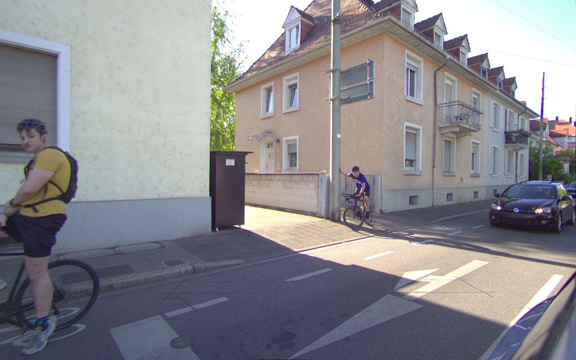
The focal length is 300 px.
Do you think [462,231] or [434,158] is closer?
[462,231]

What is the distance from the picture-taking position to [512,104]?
2408cm

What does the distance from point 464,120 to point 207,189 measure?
44.6 feet

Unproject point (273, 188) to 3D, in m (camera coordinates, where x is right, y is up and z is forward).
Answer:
(-0.44, -0.47, 12.08)

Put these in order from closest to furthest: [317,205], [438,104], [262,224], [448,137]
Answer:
1. [262,224]
2. [317,205]
3. [438,104]
4. [448,137]

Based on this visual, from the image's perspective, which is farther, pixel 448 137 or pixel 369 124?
pixel 448 137

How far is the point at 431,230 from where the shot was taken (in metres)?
8.76

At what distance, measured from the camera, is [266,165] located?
18.6 meters

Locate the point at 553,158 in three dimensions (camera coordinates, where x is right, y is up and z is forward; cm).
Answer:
(2711, 174, 3004)

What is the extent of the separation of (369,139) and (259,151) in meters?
8.13

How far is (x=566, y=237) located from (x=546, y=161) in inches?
1231

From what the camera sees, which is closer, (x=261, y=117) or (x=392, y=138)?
(x=392, y=138)

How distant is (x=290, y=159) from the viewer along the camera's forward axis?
17.0 metres

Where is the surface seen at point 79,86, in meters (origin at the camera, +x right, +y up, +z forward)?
(-3.81, 1.62, 5.54)

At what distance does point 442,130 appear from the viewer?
15.6 meters

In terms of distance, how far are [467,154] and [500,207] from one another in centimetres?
980

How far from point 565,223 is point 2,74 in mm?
15614

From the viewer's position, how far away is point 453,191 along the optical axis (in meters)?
16.7

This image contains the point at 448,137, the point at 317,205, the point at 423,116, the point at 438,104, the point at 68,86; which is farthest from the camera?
the point at 448,137

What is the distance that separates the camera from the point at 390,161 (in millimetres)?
12470

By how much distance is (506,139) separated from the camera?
23256mm

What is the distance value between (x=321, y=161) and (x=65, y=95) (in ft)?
36.2

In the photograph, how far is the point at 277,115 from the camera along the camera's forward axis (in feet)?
57.0
